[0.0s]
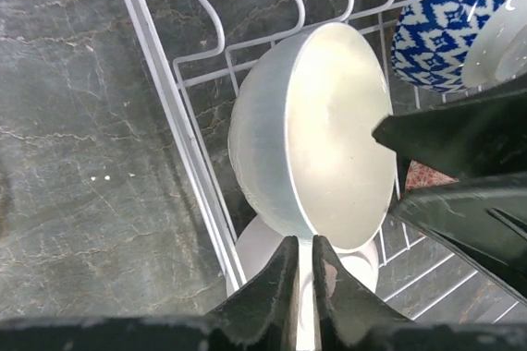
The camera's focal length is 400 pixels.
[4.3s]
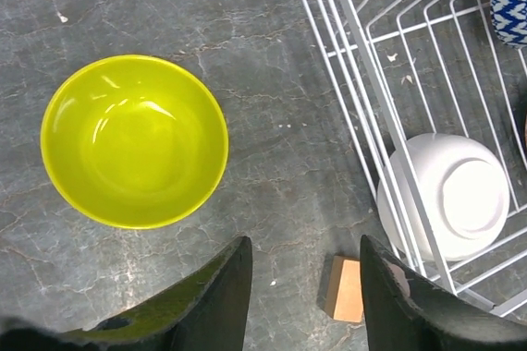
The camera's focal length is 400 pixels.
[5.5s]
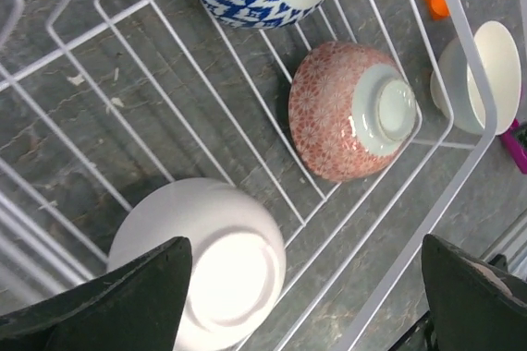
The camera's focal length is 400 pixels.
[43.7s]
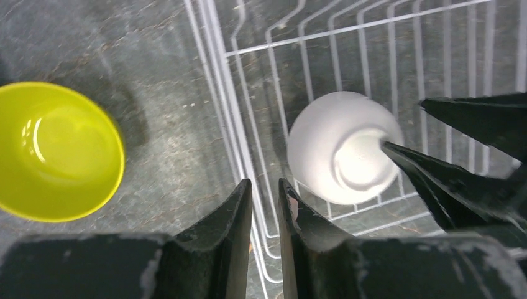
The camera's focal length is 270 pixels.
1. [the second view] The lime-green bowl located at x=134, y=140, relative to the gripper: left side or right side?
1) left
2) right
1) left
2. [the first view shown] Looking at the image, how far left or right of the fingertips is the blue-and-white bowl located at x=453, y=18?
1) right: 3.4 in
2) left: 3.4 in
1) right: 3.4 in
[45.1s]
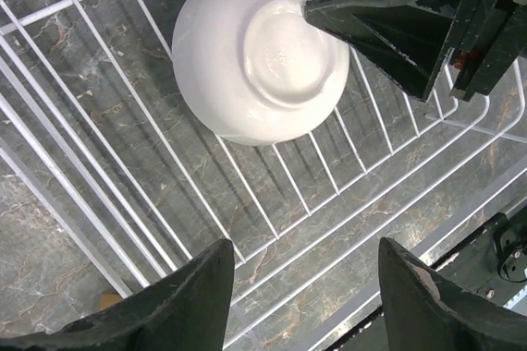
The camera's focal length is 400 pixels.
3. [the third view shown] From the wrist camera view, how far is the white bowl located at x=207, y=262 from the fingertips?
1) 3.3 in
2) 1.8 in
1) 3.3 in
